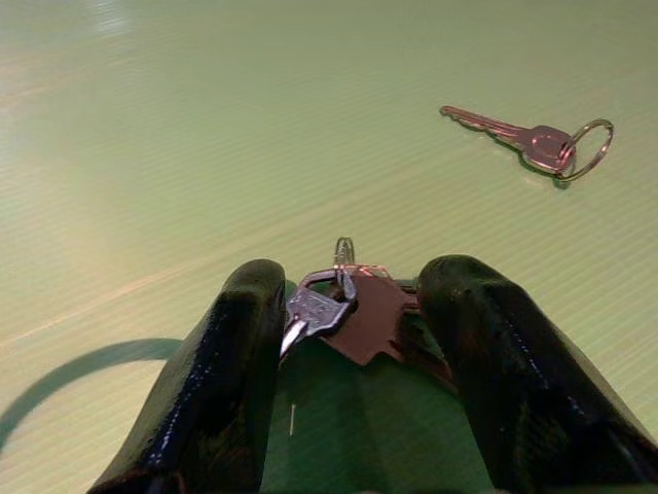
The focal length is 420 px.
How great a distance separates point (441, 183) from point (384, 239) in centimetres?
3.3

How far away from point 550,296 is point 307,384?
0.077m

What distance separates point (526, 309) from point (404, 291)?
0.168 feet

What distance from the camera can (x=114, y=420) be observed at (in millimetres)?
104

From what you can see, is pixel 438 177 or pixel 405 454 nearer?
pixel 405 454

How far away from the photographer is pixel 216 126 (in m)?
0.157

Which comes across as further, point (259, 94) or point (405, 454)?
point (259, 94)

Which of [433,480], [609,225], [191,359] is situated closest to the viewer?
[191,359]

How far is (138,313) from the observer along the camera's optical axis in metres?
0.119

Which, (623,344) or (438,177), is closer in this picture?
(623,344)

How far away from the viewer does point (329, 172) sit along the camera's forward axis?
148 millimetres

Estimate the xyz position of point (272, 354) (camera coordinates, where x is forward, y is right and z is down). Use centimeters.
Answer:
(9.7, -1.4, 2.5)

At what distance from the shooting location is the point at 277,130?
158 millimetres

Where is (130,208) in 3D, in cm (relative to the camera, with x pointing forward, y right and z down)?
(13.8, -6.7, -1.3)

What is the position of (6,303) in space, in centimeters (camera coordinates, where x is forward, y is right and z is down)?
(11.9, -9.4, 1.6)

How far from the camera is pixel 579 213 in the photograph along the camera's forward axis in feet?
0.465

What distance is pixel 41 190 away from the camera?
140 mm

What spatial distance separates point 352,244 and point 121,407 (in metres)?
0.078

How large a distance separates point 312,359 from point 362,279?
0.027 metres

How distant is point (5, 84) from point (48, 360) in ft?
0.405

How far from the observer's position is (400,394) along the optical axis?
0.109 m

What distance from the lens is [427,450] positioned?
0.102m

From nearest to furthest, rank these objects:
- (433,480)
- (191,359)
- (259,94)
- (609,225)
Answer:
(191,359) → (433,480) → (609,225) → (259,94)
